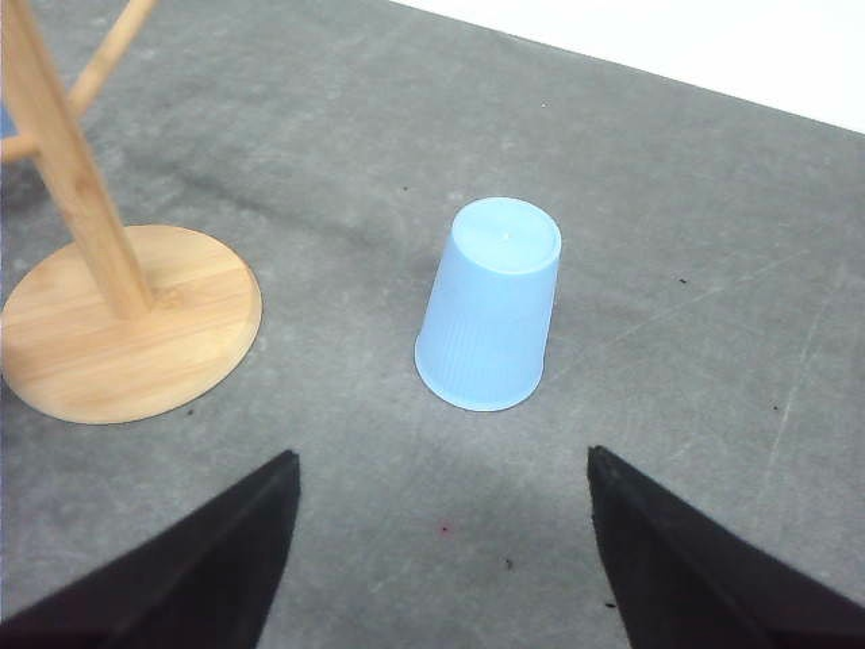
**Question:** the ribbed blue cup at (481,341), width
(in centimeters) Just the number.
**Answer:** 6.7

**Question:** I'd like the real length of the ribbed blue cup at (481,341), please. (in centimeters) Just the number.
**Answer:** 12.6

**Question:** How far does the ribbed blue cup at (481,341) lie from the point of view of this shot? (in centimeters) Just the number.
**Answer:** 33.4

